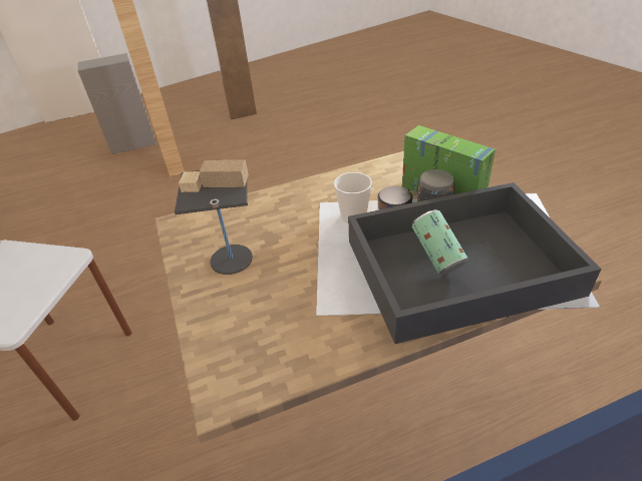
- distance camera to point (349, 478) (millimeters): 1488
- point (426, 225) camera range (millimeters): 956
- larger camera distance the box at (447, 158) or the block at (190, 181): box
